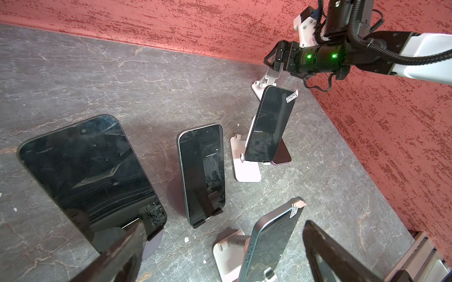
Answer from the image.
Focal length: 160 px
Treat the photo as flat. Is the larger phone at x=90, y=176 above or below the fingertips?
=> Above
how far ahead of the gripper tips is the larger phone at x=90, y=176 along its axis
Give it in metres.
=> 0.056 m
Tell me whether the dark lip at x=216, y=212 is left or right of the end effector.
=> Left
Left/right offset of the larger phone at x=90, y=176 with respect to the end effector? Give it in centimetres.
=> Left: 12.6 cm
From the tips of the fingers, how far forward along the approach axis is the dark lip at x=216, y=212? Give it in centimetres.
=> 12.8 cm
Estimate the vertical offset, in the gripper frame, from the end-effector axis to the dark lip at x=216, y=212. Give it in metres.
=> Down: 0.139 m
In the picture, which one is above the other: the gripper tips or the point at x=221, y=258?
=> The gripper tips
